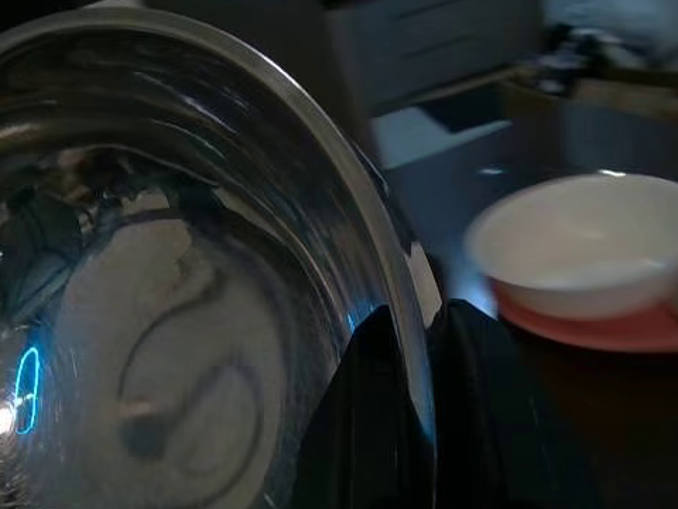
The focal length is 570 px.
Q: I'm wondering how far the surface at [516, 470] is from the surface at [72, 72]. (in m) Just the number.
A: 0.121
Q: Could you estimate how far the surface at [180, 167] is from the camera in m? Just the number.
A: 0.141
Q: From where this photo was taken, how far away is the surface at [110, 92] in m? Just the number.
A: 0.132
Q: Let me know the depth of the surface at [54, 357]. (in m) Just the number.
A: 0.153
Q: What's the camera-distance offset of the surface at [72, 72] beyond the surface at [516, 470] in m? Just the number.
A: 0.062
